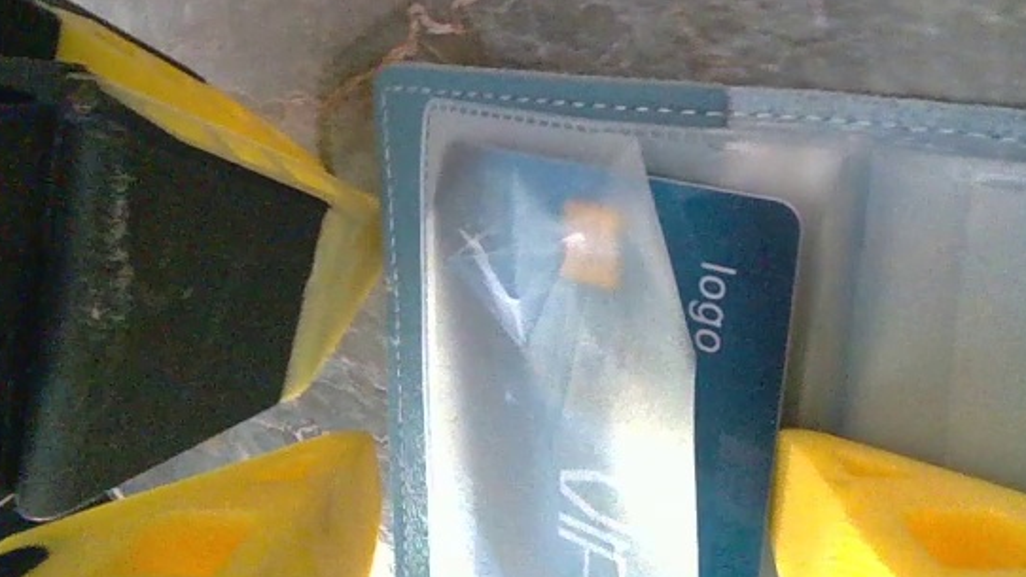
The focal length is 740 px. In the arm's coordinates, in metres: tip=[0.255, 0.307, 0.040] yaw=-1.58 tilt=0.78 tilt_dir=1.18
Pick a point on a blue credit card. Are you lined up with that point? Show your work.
Blue credit card: pixel (725, 307)
Where the gripper would land if lowered vertically: (633, 429)
Error right in the picture: about 0.012 m
Error up in the picture: about 0.020 m
Picture right, in the arm's axes = (cos(yaw), sin(yaw)) = (cos(-1.58), sin(-1.58)) = (-0.009, -1.000)
Picture up, in the arm's axes = (-sin(yaw), cos(yaw)) = (1.000, -0.009)
Move = error right * picture right + error up * picture up = 0.012 * (-0.009, -1.000) + 0.020 * (1.000, -0.009) = (0.020, -0.012) m
Target = tip + move = (0.255, 0.307) + (0.020, -0.012) = (0.275, 0.295) m
Length of the move = sqrt(0.020^2 + (-0.012)^2) = 0.023 m
Lined up (within 0.02 m)? 0.023 >= 0.02, so no
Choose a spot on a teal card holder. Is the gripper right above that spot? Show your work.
Teal card holder: pixel (565, 99)
Where the gripper would land if lowered vertically: (633, 429)
Error right in the picture: about -0.011 m
Error up in the picture: about 0.045 m
Picture right, in the arm's axes = (cos(yaw), sin(yaw)) = (cos(-1.58), sin(-1.58)) = (-0.009, -1.000)
Picture up, in the arm's axes = (-sin(yaw), cos(yaw)) = (1.000, -0.009)
Move = error right * picture right + error up * picture up = -0.011 * (-0.009, -1.000) + 0.045 * (1.000, -0.009) = (0.045, 0.011) m
Target = tip + move = (0.255, 0.307) + (0.045, 0.011) = (0.300, 0.318) m
Length of the move = sqrt(0.045^2 + 0.011^2) = 0.046 m
Lined up (within 0.02 m)? 0.046 >= 0.02, so no
